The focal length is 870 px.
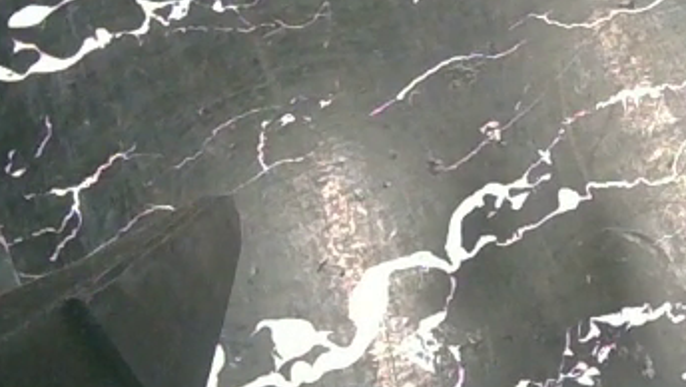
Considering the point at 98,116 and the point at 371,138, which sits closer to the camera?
the point at 371,138

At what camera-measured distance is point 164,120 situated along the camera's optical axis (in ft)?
0.969

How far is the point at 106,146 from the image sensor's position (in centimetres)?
30.0

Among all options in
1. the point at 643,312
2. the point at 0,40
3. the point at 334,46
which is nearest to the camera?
the point at 643,312

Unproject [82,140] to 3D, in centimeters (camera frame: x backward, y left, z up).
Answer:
(-30.2, 8.4, 1.8)

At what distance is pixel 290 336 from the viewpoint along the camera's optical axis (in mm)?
286

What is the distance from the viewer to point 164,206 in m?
0.295

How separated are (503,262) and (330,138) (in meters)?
0.068

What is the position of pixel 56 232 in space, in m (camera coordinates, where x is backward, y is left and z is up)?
(-0.305, 0.092, -0.012)

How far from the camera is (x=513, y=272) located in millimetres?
268

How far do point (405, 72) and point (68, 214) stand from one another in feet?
0.396

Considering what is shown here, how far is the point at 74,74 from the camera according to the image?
0.303 m

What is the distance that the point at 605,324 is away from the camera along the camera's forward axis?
0.858 feet

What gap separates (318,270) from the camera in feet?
0.929

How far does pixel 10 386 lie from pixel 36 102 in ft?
0.748

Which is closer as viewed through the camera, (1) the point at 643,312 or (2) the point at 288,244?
(1) the point at 643,312

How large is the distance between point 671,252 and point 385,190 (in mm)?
91

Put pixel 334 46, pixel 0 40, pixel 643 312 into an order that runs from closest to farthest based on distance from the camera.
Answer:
1. pixel 643 312
2. pixel 334 46
3. pixel 0 40

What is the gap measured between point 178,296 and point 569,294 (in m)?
0.162

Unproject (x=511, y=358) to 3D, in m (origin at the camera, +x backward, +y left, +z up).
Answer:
(-0.269, -0.053, -0.051)

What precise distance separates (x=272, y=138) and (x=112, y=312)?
0.176m

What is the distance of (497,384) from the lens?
0.270 meters

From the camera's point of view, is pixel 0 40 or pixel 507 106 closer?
pixel 507 106
